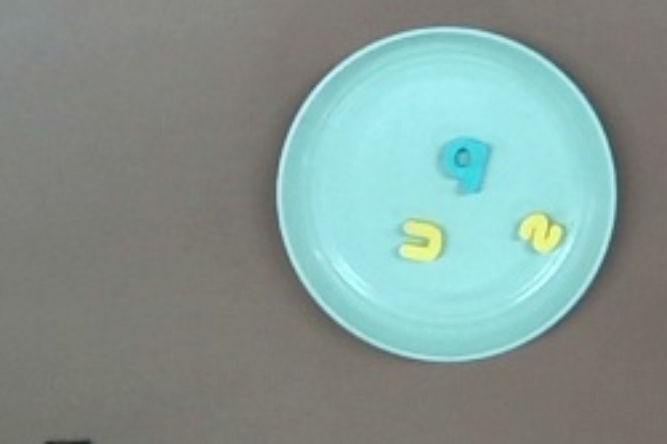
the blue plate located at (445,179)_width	19.9 centimetres.
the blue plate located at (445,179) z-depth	62.5 centimetres.
